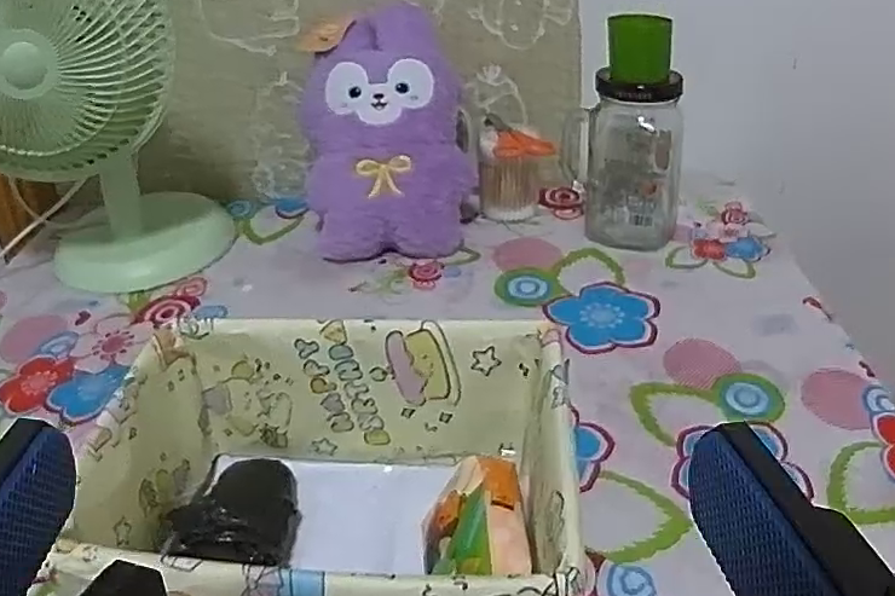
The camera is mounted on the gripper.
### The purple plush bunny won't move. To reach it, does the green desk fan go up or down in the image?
Down

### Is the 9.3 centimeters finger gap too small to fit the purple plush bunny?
Yes

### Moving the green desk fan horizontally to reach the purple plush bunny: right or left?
Right

